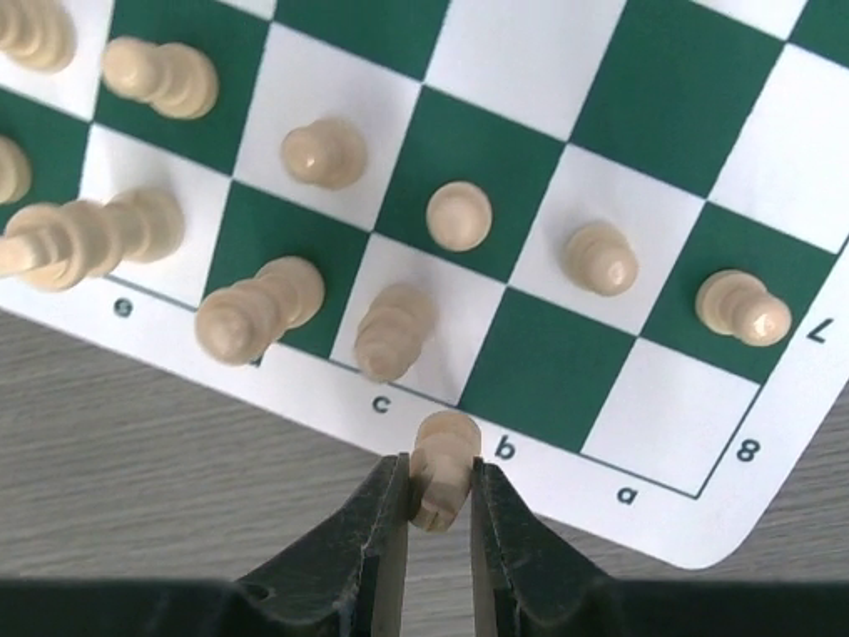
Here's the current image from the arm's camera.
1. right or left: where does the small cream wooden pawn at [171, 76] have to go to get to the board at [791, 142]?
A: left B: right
B
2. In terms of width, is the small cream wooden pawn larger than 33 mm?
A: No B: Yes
A
